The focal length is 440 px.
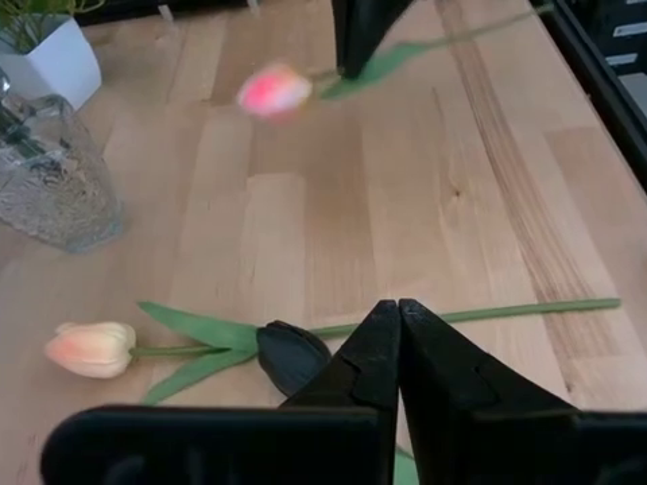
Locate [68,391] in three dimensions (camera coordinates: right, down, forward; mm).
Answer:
(-159, 93, 276)

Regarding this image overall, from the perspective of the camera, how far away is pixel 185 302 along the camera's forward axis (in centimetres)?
30.0

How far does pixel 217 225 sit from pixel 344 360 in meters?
0.279

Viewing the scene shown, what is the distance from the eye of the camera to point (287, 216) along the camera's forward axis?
1.082 ft

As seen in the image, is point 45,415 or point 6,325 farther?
point 6,325

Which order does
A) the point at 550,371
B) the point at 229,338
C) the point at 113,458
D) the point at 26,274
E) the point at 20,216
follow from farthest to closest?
the point at 26,274 > the point at 20,216 > the point at 229,338 > the point at 550,371 > the point at 113,458

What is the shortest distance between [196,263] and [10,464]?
156 mm

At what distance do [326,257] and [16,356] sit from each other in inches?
8.55

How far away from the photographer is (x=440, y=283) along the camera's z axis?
0.275 meters

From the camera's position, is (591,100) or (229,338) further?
(591,100)

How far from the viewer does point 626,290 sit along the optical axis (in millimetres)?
252

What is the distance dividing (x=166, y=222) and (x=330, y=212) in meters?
0.130

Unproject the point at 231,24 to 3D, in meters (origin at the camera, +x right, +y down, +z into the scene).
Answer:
(-0.108, -0.257, 0.521)

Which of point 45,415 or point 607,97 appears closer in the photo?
point 45,415

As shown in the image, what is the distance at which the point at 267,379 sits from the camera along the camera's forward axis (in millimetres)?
258

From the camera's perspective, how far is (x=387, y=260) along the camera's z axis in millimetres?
292

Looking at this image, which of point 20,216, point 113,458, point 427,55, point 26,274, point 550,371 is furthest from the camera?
point 427,55

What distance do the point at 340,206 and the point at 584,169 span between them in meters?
0.182

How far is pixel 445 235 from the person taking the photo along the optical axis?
296 mm

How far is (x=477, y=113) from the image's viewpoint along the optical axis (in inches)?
14.26

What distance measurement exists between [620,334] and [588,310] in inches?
0.81

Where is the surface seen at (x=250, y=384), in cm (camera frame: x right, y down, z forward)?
(-4.3, 8.4, 25.8)

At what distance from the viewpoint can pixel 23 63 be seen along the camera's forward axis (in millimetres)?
404
